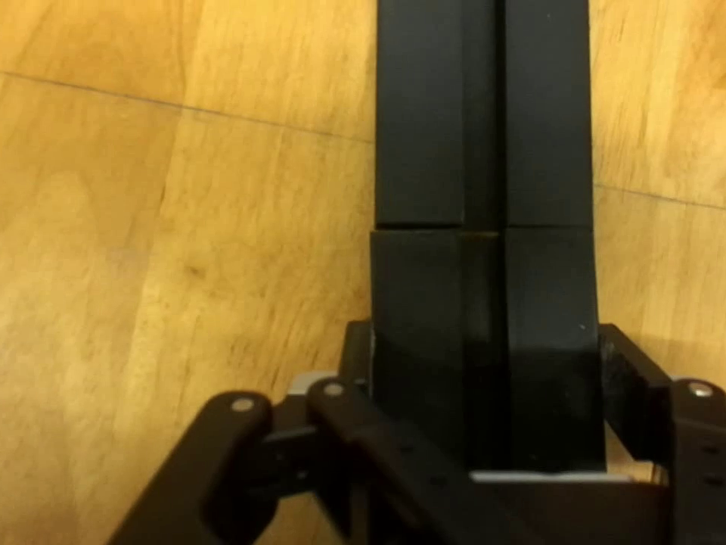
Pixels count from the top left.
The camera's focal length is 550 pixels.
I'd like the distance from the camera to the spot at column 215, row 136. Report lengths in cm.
That's 17.4 cm.
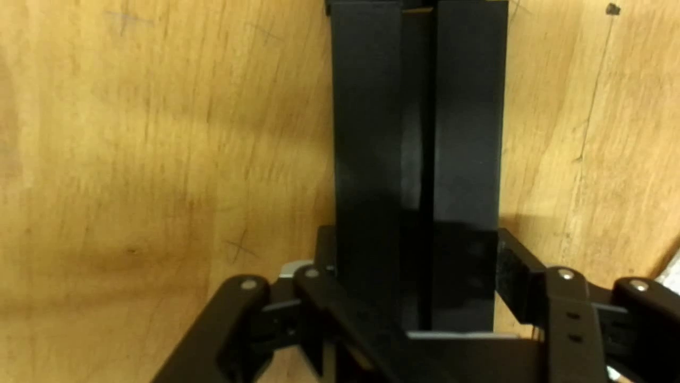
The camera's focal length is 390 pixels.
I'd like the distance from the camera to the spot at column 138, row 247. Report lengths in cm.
That's 16.2 cm.
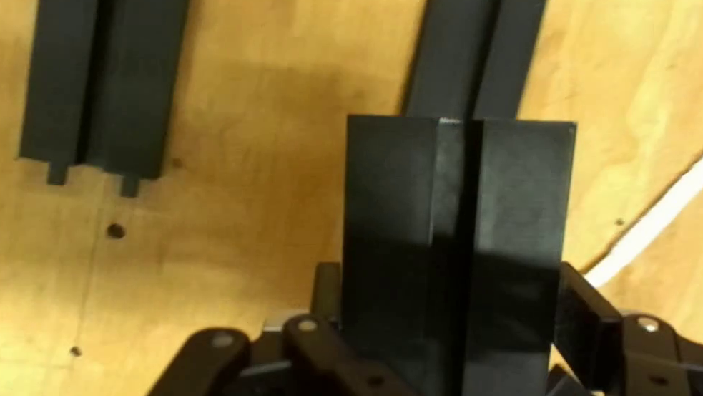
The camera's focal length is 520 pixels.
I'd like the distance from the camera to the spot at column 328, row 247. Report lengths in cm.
That's 30.3 cm.
